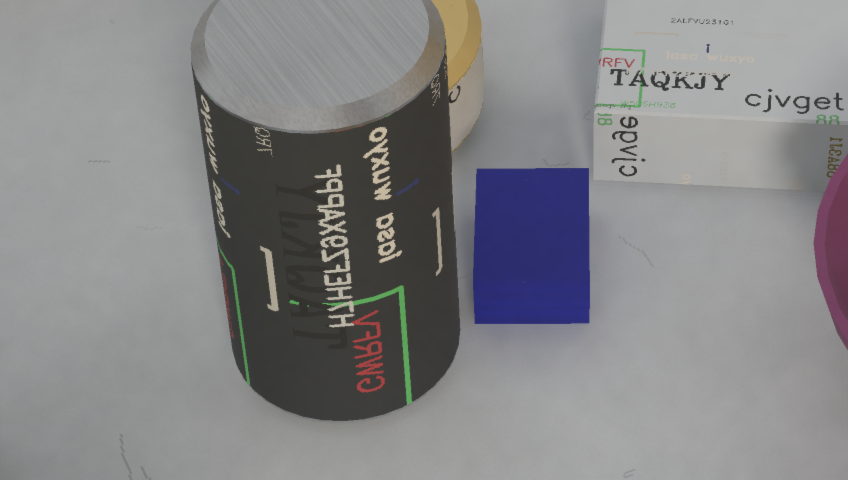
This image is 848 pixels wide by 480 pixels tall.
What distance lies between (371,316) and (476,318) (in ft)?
0.211

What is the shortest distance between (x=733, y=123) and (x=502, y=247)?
8.1cm

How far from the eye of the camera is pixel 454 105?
2.650ft

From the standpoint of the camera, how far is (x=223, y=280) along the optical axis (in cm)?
74.0

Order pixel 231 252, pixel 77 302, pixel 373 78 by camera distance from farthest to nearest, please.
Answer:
pixel 77 302
pixel 231 252
pixel 373 78

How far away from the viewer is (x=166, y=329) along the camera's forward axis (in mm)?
780

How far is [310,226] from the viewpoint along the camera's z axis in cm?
69.0

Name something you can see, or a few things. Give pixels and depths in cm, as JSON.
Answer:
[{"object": "can", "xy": [331, 199], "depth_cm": 68.3}]

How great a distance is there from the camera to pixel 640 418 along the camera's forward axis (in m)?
0.749

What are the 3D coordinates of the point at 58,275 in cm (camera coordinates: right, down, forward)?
(-10.9, 1.1, 79.7)

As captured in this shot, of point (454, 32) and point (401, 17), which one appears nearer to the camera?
point (401, 17)

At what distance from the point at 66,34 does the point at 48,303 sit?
12.0cm

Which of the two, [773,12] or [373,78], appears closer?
[373,78]

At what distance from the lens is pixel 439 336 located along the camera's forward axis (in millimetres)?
743

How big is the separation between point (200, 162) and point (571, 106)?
0.386 feet

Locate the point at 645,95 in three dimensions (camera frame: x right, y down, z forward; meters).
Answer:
(0.066, -0.043, 0.797)

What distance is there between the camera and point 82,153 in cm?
83.3

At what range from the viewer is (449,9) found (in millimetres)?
820
